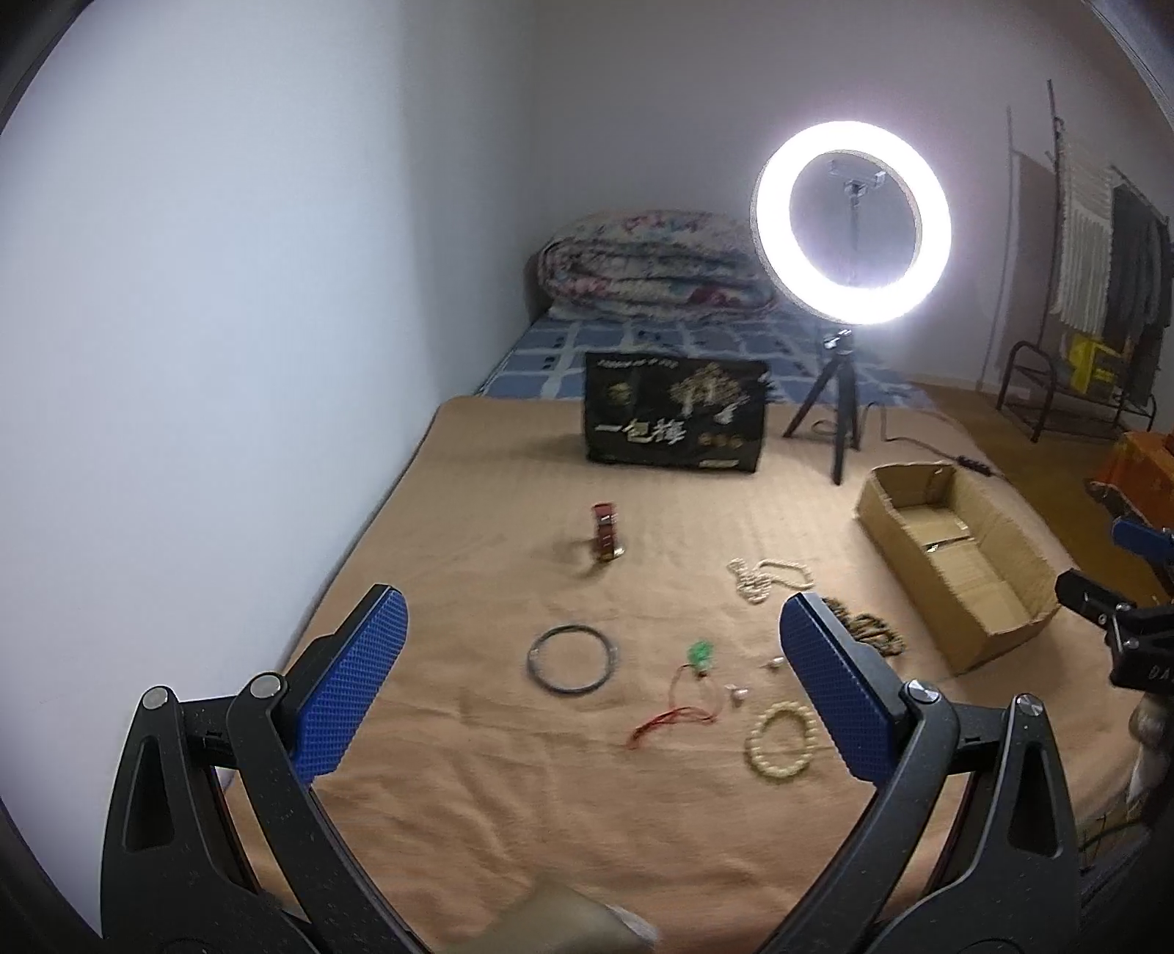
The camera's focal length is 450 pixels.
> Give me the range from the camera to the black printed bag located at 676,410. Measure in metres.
It's roughly 0.564m from the lens.
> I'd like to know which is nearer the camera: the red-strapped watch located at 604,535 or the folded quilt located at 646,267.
The red-strapped watch, I think.
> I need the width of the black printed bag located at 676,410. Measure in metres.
Close to 0.148m.
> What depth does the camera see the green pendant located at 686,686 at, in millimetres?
322mm.
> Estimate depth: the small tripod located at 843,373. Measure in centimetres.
About 53.2cm from the camera.
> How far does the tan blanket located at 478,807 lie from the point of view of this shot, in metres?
0.238m, roughly.
